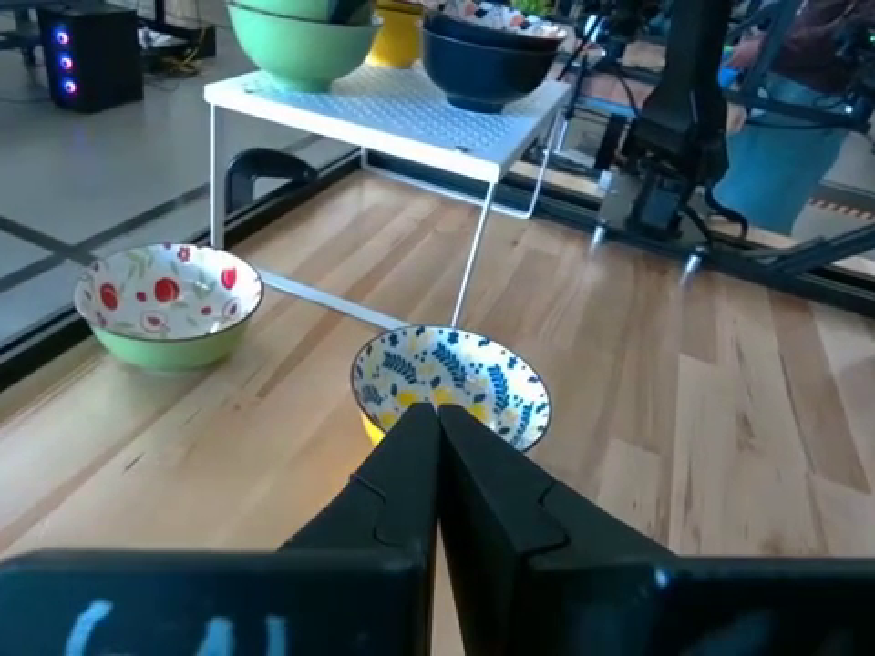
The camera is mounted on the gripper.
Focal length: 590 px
Does a 0.2 meters opening suffice to grasp the cherry-patterned bowl at pixel (170,294) across its width? Yes or no? -> Yes
How far is the blue-patterned bowl at pixel (436,365) to the cherry-patterned bowl at pixel (170,294)? -> About 0.205 meters
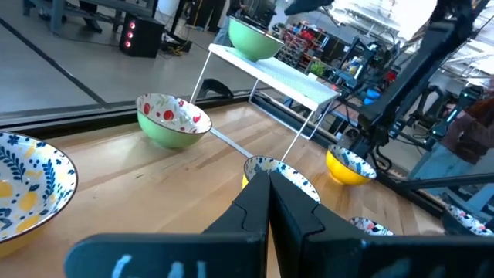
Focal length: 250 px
Does a 0.04 meters opening suffice to grasp the yellow bowl at pixel (352,172) across its width? Yes or no? -> No
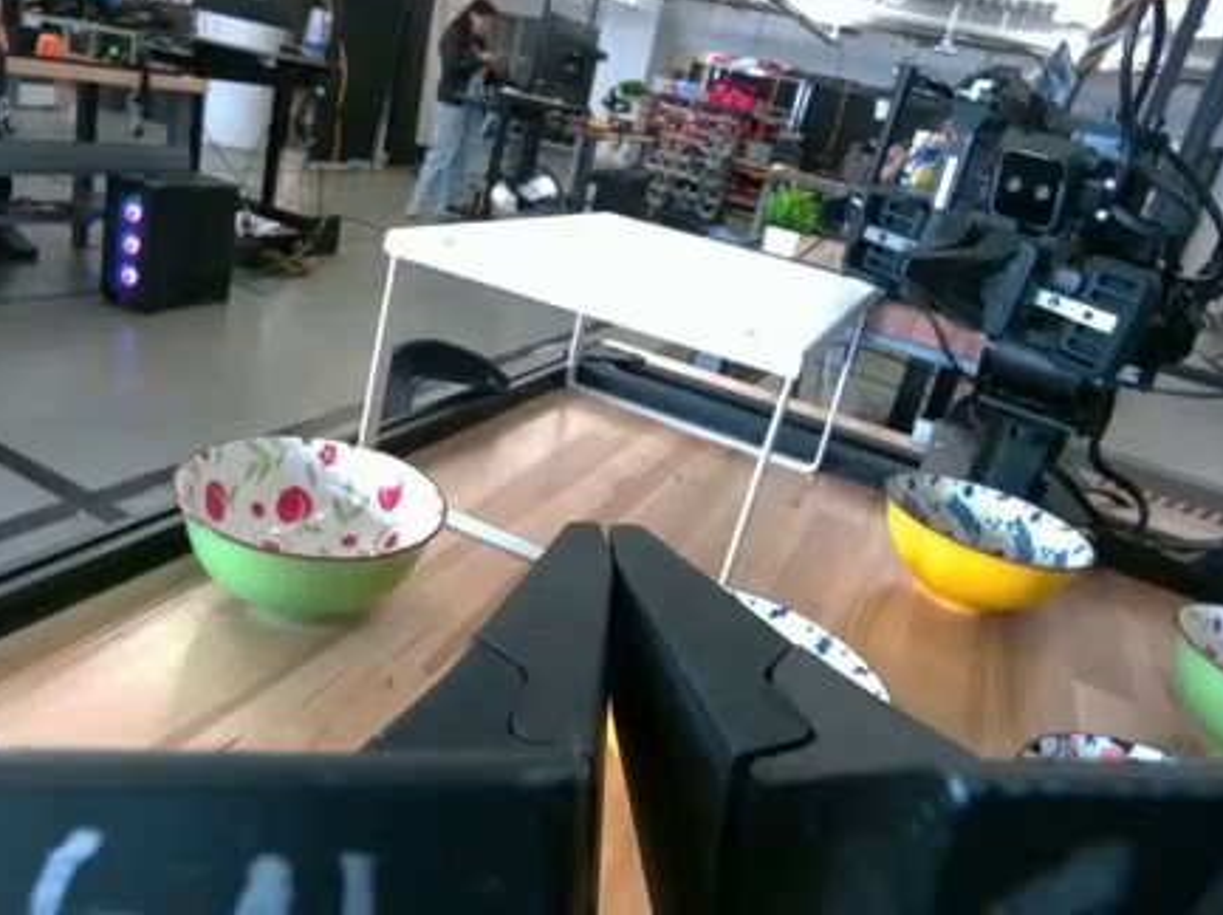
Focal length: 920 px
Does a 0.2 meters opening suffice to grasp the bowl at pixel (312,515) across its width? Yes or no? -> Yes
